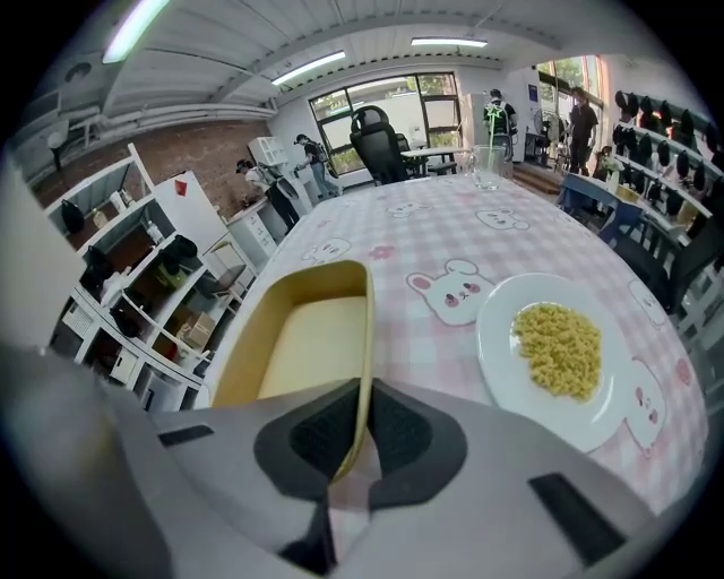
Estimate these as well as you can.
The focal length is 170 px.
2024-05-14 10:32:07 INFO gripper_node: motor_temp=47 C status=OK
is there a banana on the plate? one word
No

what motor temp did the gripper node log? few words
47 C

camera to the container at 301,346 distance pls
The container at 301,346 lies at roughly 6.0 inches from the camera.

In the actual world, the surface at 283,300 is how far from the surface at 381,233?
Taking depth into account, the surface at 283,300 and the surface at 381,233 are 7.7 inches apart.

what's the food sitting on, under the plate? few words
a table with a checked bunny-print tablecloth

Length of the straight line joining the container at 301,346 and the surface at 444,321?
The 3D distance between the container at 301,346 and the surface at 444,321 comes to 5.2 inches.

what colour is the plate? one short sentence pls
The plate is white.

